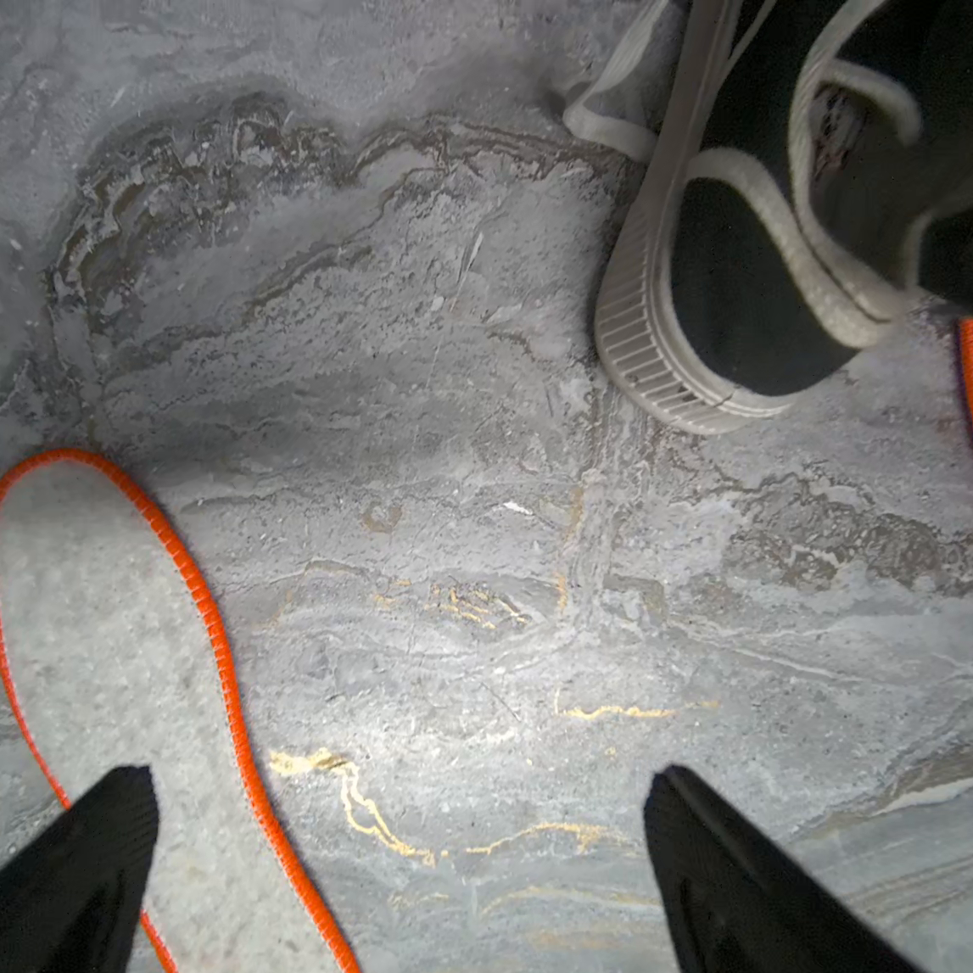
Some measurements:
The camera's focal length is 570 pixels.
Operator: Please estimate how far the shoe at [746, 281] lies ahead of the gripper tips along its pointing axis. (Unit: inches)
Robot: 4.5 inches.
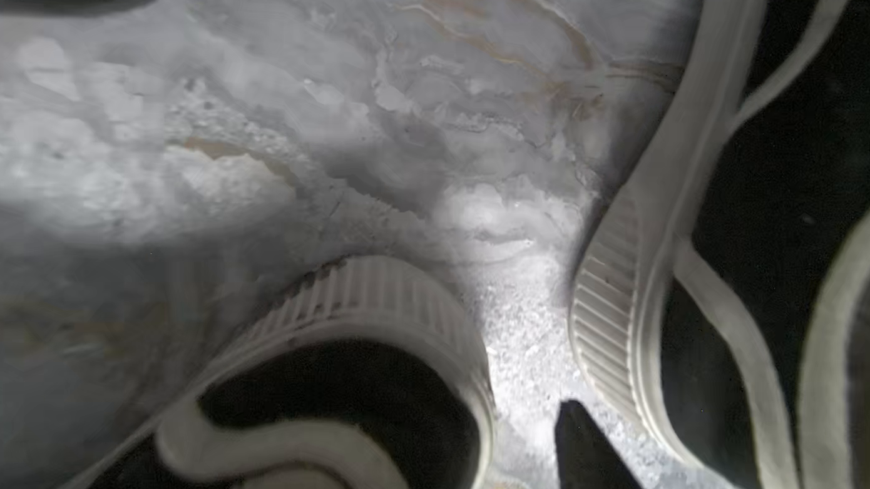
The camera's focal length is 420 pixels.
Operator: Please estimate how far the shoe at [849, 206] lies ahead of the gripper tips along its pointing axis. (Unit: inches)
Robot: 0.5 inches.
